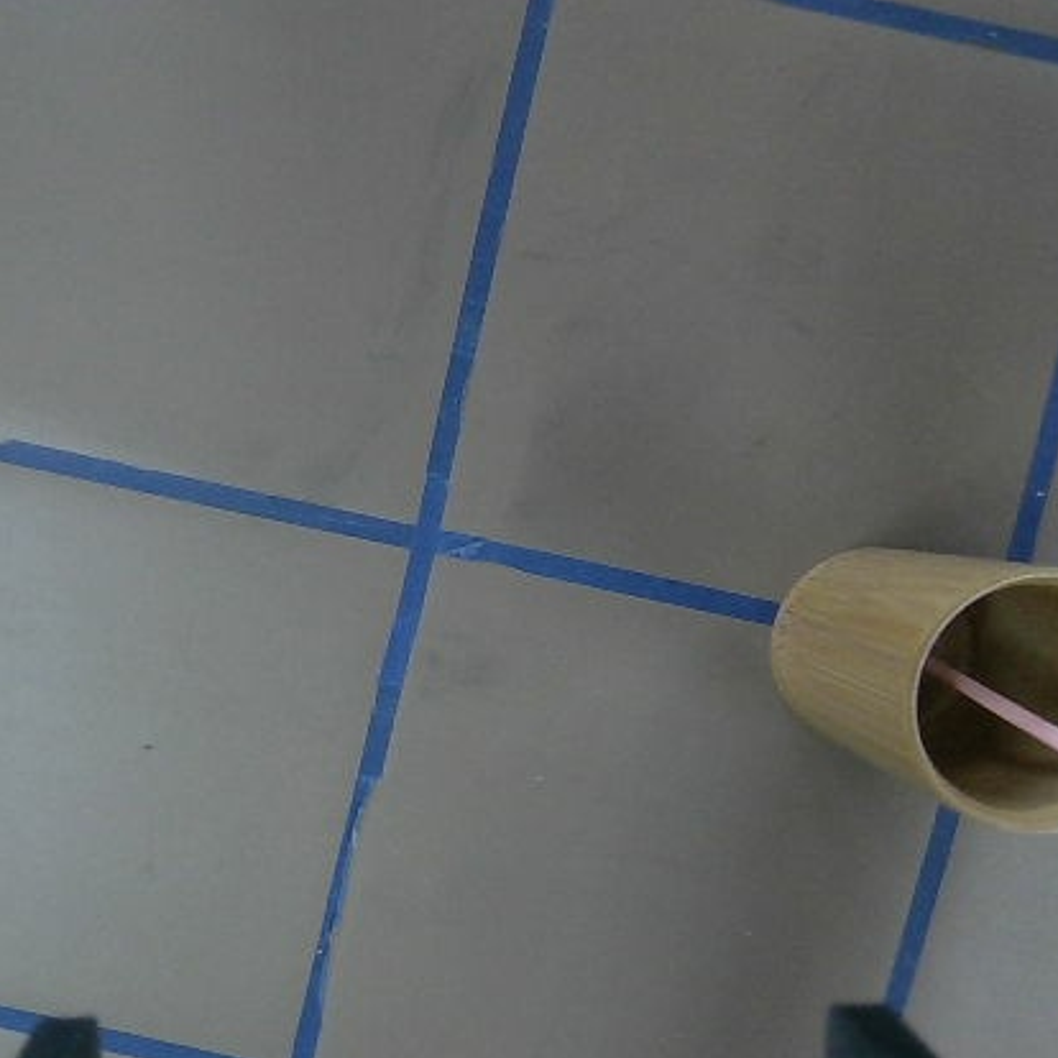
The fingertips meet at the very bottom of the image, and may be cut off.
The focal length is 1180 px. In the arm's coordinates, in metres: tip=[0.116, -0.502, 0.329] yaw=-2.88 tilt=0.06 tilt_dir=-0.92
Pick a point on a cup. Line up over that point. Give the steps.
Cup: pixel (1046, 635)
Spot straight below the gripper: (419, 717)
Gap right in the picture ≈ 0.218 m
Gap up in the picture ≈ 0.036 m
Picture right, in the arm's axes = (cos(yaw), sin(yaw)) = (cos(-2.88), sin(-2.88)) = (-0.966, -0.259)
Picture up, in the arm's axes = (-sin(yaw), cos(yaw)) = (0.259, -0.966)
Move = gap right · picture right + gap up · picture up = 0.218 · (-0.966, -0.259) + 0.036 · (0.259, -0.966) = (-0.201, -0.091) m
New position = tip + move = (0.116, -0.502) + (-0.201, -0.091) = (-0.085, -0.593) m
Distance to move = √((-0.201)² + (-0.091)²) = 0.221 m
Lined up to begin with (within 0.02 m)? 0.221 ≥ 0.02, so no
